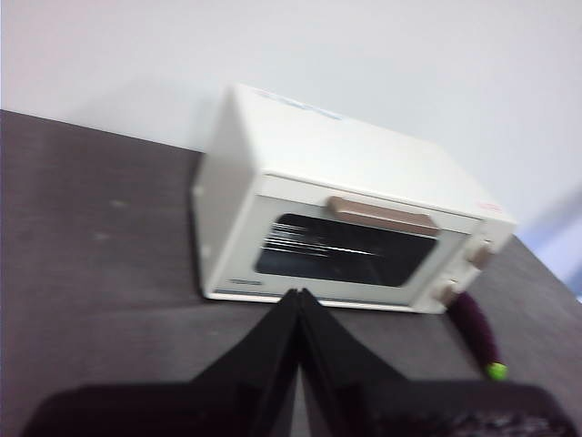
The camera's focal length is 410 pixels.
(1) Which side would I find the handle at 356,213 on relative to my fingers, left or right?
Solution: Right.
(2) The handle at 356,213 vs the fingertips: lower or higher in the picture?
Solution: The handle at 356,213 is higher in the picture.
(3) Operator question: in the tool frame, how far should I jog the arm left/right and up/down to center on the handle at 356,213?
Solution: Move the gripper 5.7 cm to the right and 6.5 cm down.
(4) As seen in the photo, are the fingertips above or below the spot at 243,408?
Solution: The fingertips appear above the spot at 243,408 in the photo.
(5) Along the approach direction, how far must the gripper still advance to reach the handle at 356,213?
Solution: 27.4 cm ahead.
